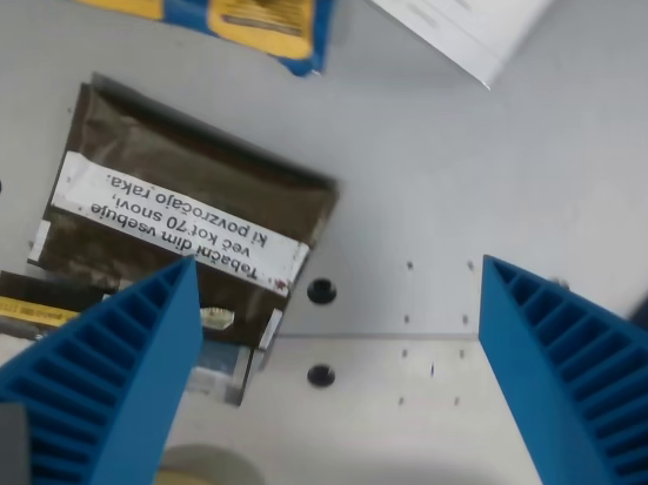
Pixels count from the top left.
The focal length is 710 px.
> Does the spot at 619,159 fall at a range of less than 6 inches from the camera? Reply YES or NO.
NO
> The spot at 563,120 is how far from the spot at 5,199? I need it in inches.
12
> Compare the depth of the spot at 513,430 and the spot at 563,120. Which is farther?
spot at 513,430
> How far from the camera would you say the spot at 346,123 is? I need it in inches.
15
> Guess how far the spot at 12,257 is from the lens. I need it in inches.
17
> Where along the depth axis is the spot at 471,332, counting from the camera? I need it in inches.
17
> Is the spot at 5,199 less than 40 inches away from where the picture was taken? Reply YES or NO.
YES
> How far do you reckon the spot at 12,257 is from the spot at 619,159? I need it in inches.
14
